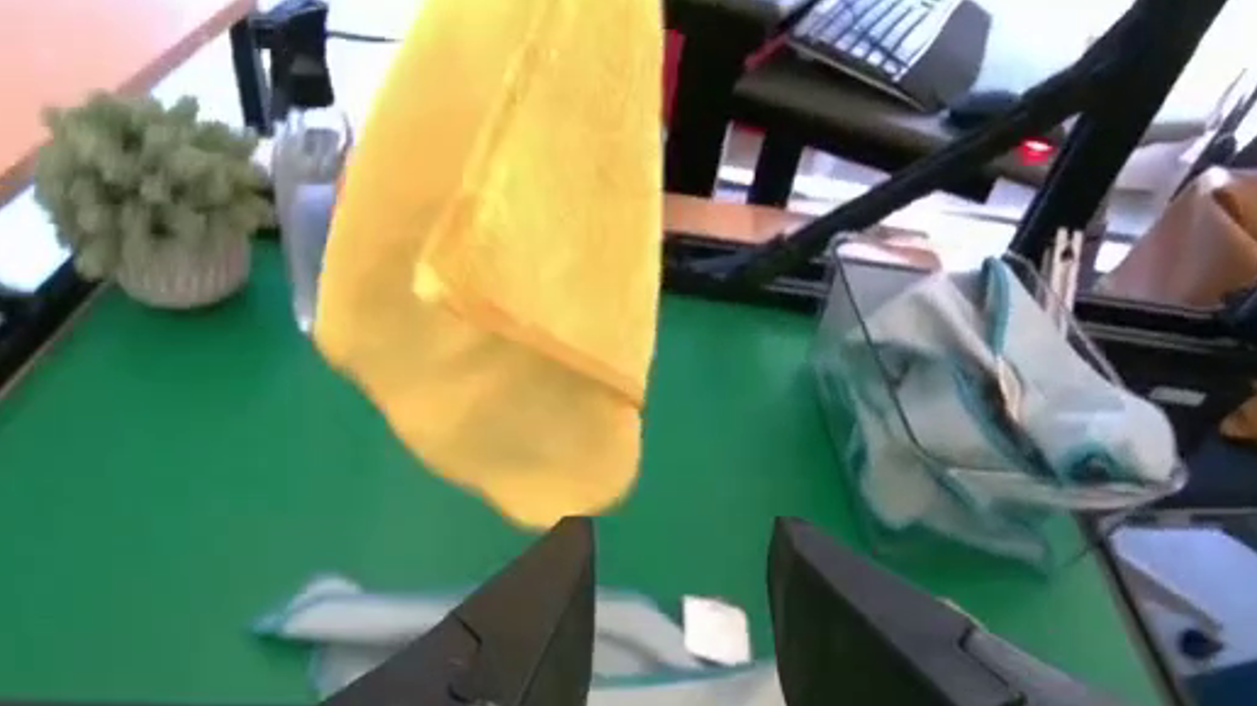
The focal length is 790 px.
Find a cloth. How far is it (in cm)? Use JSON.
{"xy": [1004, 441], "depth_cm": 43.6}
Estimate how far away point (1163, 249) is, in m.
1.15
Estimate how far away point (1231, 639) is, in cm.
142.0
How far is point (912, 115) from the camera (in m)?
0.85
